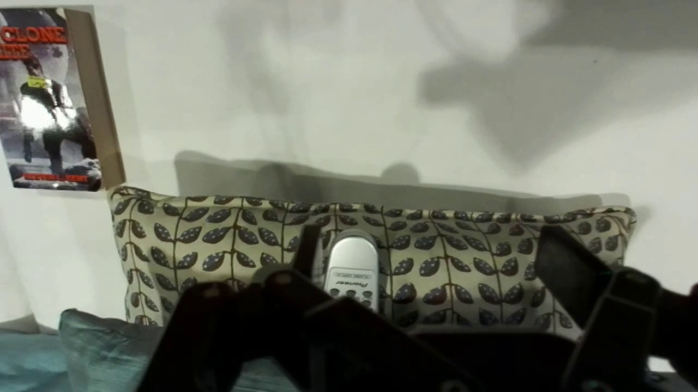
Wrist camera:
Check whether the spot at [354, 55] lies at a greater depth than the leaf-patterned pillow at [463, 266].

Yes

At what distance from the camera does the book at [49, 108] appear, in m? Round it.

0.39

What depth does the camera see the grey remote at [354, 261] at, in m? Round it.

0.29

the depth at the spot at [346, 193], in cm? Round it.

43

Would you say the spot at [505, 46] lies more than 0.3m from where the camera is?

Yes

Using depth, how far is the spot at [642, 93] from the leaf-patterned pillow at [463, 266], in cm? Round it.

24

